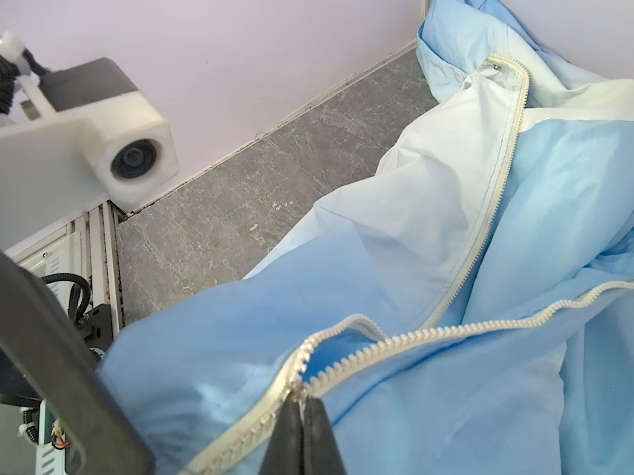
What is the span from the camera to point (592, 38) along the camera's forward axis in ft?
1.48

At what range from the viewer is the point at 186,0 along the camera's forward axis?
46.6cm

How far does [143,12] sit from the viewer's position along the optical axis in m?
0.45

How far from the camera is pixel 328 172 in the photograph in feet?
1.73

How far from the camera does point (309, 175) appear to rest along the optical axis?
0.53 metres

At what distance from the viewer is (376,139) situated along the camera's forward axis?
537mm

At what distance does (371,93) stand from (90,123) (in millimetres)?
546

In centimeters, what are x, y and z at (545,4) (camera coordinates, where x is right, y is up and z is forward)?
(32.0, 30.8, 48.2)

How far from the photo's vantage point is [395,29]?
644 millimetres

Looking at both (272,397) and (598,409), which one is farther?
(598,409)

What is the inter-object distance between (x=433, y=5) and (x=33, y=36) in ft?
1.91

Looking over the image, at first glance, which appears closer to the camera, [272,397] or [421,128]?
[272,397]

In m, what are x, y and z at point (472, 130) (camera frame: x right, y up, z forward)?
(0.182, 0.119, 0.406)

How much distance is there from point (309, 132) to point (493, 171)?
0.31 metres

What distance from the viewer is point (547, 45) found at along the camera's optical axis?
20.02 inches

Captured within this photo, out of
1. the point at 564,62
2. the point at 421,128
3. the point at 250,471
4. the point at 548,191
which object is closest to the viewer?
the point at 250,471

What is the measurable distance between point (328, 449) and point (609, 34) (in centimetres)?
58.0

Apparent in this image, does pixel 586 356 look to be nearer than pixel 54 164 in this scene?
No

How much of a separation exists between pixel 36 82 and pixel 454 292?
0.33m

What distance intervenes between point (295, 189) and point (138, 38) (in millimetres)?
309

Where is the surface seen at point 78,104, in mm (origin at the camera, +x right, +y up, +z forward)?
(-90, 47, 120)

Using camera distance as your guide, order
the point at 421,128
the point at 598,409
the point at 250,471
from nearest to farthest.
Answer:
the point at 250,471 < the point at 598,409 < the point at 421,128

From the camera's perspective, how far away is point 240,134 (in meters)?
0.66
